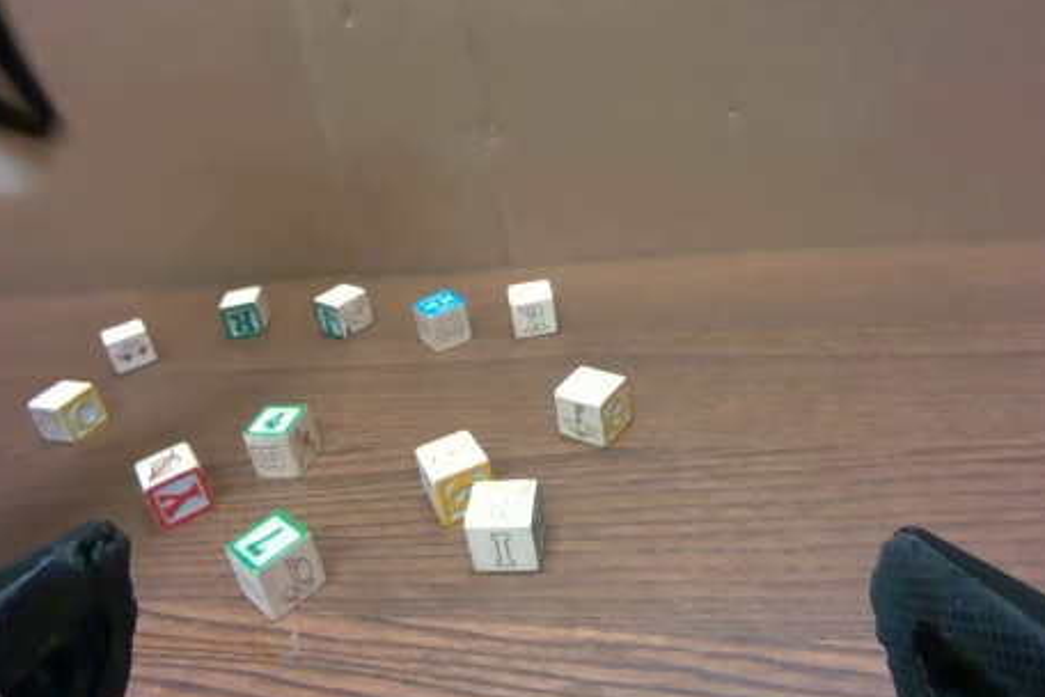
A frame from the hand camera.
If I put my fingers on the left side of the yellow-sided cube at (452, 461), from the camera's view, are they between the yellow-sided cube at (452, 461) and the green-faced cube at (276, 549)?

Yes

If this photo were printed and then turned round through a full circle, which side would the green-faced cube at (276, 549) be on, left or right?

Left

